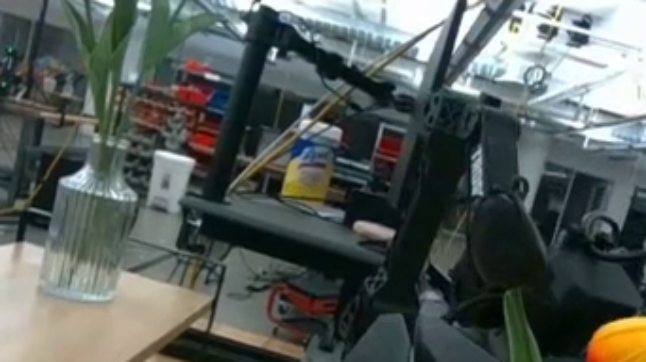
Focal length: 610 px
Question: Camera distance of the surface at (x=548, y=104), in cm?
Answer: I'd estimate 415 cm.

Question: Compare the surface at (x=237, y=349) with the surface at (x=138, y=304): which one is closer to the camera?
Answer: The surface at (x=138, y=304) is nearer.

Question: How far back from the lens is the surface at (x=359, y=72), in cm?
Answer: I'd estimate 137 cm.

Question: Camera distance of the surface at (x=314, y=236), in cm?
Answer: It's about 114 cm away.

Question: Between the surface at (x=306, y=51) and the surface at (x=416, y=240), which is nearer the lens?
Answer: It looks like the surface at (x=416, y=240) is nearer.

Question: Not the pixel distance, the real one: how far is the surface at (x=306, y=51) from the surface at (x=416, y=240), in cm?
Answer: roughly 68 cm

